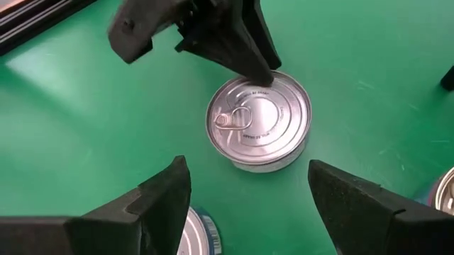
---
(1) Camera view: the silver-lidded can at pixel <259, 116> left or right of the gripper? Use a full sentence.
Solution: The side of the gripper that the silver-lidded can at pixel <259, 116> is on is the right.
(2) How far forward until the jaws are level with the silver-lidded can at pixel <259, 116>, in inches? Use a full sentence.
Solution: The forward distance from the fingertips along the gripper's pointing direction to the silver-lidded can at pixel <259, 116> is 2.9 inches.
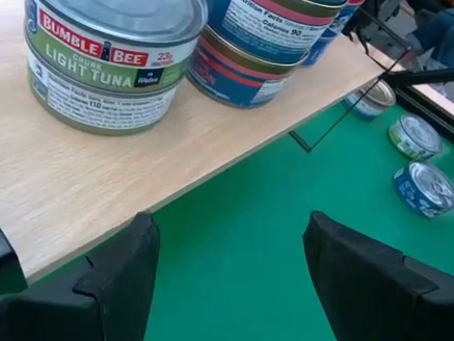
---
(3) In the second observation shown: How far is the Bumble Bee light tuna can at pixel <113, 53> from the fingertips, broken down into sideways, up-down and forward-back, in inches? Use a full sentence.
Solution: The TCP reaches the Bumble Bee light tuna can at pixel <113, 53> after a tool-frame translation of 1.6 inches left, 2.1 inches up and 1.1 inches forward.
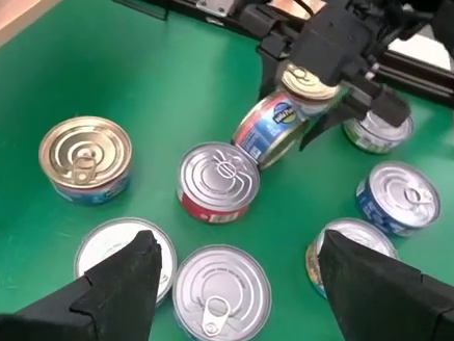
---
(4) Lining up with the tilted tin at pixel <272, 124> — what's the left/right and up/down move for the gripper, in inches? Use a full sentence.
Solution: The planar move that aligns the end effector with the tilted tin at pixel <272, 124> is 2.2 inches right and 0.1 inches up.
